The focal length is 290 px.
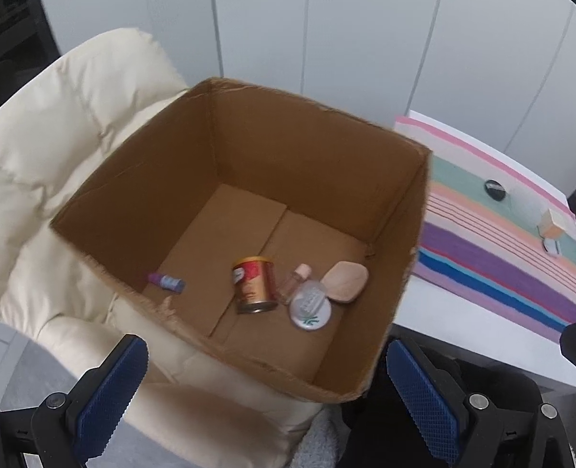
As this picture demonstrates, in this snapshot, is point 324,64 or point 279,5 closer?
point 279,5

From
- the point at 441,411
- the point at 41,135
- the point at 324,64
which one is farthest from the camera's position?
the point at 324,64

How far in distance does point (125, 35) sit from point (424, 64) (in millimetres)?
1002

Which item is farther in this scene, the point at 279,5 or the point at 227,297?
the point at 279,5

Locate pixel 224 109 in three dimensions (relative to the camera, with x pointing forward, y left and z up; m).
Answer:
(0.377, 0.085, 0.174)

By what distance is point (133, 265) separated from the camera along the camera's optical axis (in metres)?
0.357

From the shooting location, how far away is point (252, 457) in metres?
0.220

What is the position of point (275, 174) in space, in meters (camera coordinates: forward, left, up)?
(0.445, 0.018, 0.092)

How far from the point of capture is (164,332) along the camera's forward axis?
36.9cm

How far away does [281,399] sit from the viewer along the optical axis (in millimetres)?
338

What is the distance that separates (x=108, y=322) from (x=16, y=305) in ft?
0.502

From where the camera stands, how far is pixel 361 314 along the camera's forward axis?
11.89 inches

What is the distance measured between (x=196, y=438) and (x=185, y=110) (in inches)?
14.59

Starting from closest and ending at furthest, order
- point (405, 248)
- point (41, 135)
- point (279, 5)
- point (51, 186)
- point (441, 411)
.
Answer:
point (441, 411), point (405, 248), point (41, 135), point (51, 186), point (279, 5)

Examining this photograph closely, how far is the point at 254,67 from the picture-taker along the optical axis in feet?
4.017

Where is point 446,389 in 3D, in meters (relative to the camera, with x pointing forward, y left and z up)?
(0.072, -0.051, -0.046)

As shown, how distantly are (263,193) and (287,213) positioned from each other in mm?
52

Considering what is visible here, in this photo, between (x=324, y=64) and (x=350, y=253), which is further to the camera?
(x=324, y=64)

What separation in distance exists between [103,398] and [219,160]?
1.450 feet

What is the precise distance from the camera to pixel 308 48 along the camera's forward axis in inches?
41.42

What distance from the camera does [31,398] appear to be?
584mm

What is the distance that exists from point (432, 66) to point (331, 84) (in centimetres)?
44.7

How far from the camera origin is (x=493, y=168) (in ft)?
1.846
